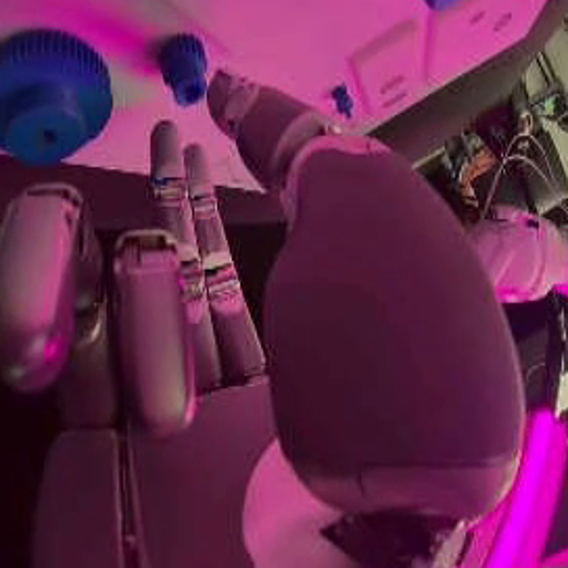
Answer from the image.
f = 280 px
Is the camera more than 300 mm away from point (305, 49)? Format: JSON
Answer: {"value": false}
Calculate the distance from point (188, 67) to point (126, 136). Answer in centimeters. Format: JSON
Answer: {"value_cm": 7.5}
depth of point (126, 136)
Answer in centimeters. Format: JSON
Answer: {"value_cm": 14.8}
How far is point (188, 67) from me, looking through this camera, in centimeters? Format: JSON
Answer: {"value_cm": 10.0}
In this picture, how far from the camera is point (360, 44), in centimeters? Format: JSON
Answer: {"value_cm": 15.6}
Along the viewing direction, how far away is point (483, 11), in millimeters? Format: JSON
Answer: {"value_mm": 148}
